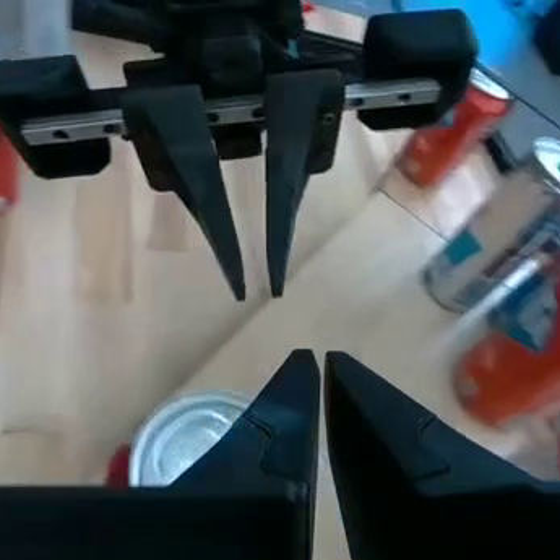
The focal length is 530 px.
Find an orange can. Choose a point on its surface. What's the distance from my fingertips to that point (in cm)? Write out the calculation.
Where the fingertips would meet: at (332, 379), depth ≈ 10.9 cm
Orange can: at (437, 148), depth ≈ 54.7 cm
Ahead = object depth − fingertip depth = 54.7 − 10.9 = 43.8 cm
Right of the fingertips ≈ 15.2 cm
Down from the fingertips ≈ -16.4 cm
Total distance = √(ahead² + right² + down²) = √(43.8² + 15.2² + (-16.4)²) = 49.2 cm
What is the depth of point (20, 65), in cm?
19.2
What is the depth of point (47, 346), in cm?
34.0
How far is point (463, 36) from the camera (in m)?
0.196
